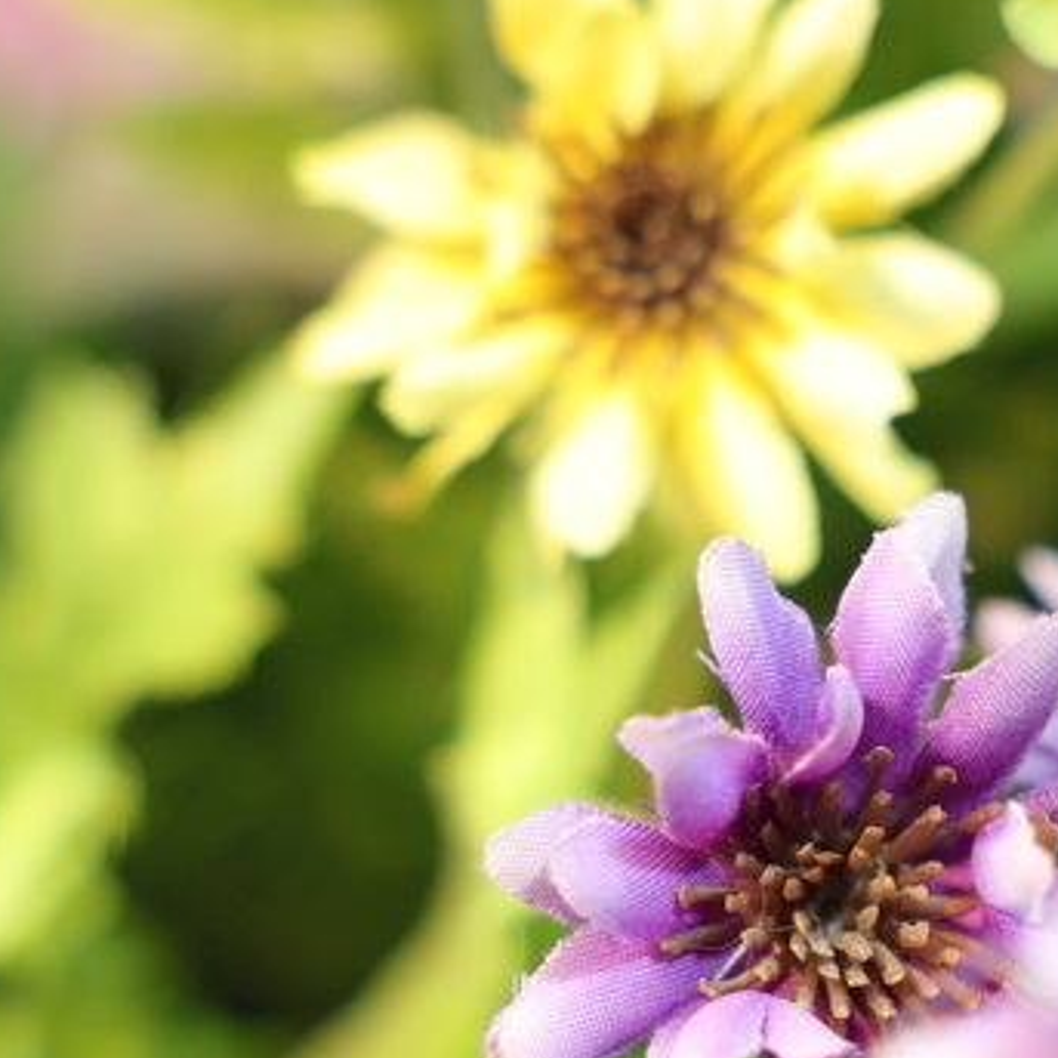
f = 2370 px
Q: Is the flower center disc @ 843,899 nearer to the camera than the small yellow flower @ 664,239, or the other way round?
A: flower center disc
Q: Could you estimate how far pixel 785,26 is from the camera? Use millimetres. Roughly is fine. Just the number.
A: 155
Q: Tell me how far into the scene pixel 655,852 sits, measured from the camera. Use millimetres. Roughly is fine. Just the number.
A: 120
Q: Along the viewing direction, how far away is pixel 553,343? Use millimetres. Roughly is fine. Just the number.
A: 153
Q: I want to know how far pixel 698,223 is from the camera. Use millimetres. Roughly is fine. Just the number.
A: 158
